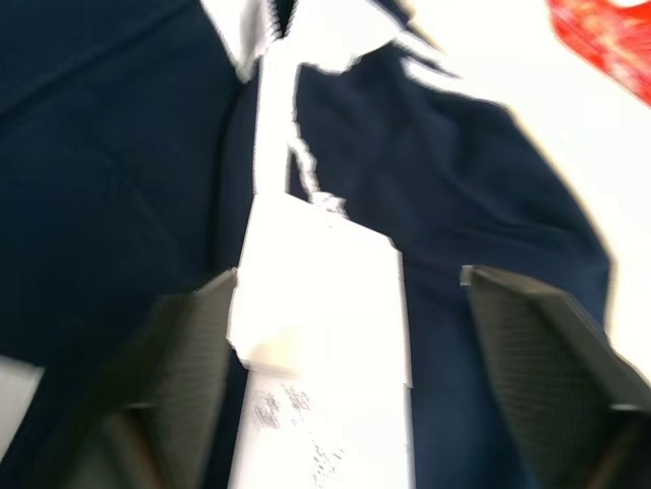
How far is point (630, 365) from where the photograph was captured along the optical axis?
0.199 feet

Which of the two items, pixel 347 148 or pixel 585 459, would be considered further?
pixel 347 148

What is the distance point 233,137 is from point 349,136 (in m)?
0.063

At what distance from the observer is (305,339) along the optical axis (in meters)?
0.135

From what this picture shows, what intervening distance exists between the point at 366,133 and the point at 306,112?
3.5 cm

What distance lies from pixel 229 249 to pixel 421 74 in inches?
7.13

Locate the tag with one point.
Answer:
[320, 307]

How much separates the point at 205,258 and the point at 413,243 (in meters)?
0.100

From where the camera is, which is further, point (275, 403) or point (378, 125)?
point (378, 125)

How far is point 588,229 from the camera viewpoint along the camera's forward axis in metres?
0.229

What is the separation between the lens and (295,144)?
178mm

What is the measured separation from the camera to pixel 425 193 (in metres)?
0.215

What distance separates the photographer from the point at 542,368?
0.235ft

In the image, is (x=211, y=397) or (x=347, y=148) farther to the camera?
(x=347, y=148)

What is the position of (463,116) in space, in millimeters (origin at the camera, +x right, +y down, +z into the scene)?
(89, -79, 248)

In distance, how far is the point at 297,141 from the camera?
18.0 centimetres

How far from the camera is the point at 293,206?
16.2 centimetres

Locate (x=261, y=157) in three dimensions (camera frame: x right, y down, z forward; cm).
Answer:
(-2.4, -3.5, 16.3)
